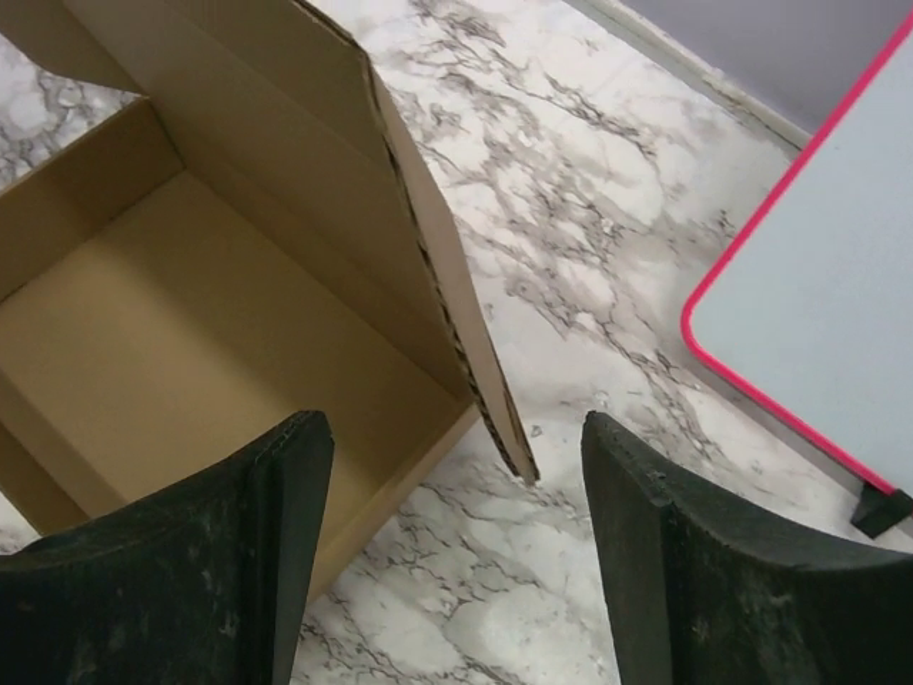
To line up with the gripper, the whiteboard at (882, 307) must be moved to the left in this image.
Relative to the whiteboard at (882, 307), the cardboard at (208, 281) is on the left in the image.
